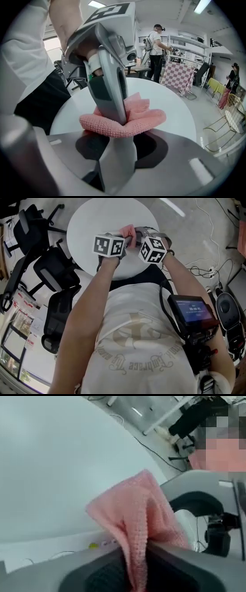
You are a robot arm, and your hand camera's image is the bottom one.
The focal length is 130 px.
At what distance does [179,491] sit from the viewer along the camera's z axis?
0.417ft

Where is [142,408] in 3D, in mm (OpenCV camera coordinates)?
(252, -1132, 1564)

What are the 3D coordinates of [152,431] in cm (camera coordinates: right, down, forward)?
(36.5, -78.1, 153.3)

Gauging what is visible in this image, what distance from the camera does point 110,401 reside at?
114.1 centimetres

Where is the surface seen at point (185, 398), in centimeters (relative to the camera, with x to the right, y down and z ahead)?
(53.5, -83.6, 92.6)

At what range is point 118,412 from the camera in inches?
50.06

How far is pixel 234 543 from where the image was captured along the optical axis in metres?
0.103

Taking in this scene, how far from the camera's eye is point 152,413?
1666 millimetres

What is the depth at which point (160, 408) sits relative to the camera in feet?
6.101

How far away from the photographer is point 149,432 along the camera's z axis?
4.528 ft

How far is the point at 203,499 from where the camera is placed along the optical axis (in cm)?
12.0

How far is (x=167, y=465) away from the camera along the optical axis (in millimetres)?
1451
